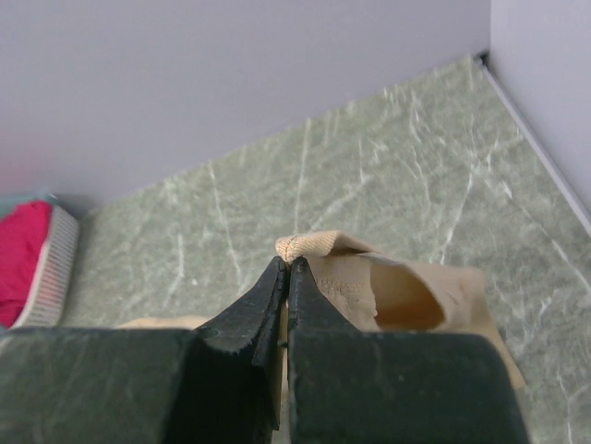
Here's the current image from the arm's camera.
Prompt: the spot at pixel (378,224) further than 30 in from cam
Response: No.

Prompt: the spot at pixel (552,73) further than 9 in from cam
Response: Yes.

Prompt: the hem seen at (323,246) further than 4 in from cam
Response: Yes.

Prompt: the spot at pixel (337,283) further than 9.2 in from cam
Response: No.

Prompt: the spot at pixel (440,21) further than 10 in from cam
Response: Yes.

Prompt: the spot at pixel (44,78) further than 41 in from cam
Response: No.

